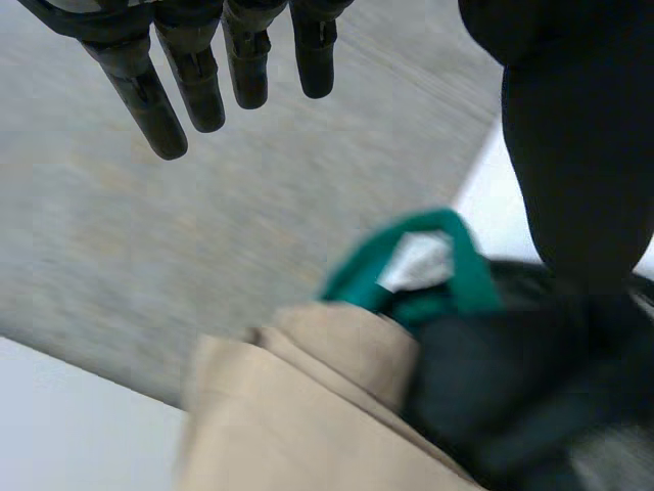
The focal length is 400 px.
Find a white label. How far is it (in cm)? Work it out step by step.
Pixel: (421, 263)
Edges: (389, 262), (453, 262)
Apparent span = 453 - 389 = 64 px
Real span: about 4.0 cm
Depth = focal length * real span / apparent span = 400 * 4.0 / 64 = 25.0 cm
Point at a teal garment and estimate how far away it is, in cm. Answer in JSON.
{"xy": [468, 292], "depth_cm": 21.2}
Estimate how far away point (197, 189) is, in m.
0.54
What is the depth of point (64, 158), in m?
0.52
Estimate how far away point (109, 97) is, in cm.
51.0
